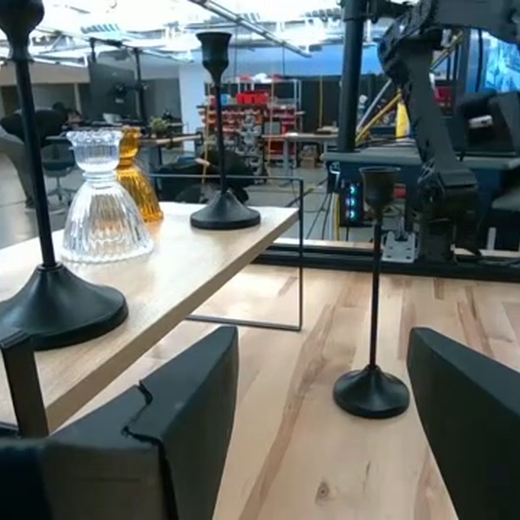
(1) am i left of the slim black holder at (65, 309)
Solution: No
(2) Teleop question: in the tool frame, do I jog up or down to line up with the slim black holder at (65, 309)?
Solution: Down
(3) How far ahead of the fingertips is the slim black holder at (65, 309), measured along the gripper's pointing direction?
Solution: 4.8 in
